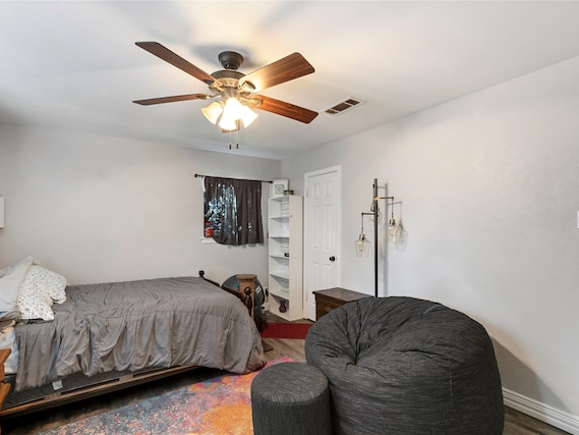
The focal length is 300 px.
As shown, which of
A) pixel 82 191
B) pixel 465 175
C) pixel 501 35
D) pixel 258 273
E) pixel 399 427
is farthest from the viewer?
pixel 258 273

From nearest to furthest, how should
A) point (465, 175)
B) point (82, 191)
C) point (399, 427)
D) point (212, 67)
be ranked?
1. point (399, 427)
2. point (212, 67)
3. point (465, 175)
4. point (82, 191)

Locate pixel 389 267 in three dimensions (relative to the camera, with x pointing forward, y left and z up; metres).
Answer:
(3.20, -1.04, -0.52)

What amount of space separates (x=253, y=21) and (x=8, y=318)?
2.44 metres

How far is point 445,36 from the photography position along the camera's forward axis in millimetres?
1758

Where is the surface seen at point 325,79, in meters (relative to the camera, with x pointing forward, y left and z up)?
(2.28, -0.27, 1.03)

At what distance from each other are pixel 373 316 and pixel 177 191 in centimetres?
307

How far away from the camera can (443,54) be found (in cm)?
195

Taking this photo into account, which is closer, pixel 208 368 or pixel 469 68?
pixel 469 68

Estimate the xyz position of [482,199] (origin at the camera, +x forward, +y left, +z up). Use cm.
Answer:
(245, -155, 15)

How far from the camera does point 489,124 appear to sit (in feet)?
7.89

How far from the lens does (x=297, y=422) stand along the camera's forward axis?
138 cm

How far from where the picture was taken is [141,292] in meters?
2.92

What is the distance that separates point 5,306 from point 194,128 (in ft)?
7.41

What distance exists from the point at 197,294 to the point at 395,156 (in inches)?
94.1

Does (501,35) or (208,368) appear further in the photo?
(208,368)

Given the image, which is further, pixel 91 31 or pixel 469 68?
pixel 469 68

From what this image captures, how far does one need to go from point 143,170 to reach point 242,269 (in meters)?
1.96

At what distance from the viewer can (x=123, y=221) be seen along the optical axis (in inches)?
146

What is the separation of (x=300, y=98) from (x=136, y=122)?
1.79 meters

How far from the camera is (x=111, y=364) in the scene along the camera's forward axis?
7.42 feet

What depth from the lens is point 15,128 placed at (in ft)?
10.5

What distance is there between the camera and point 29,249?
10.5 feet
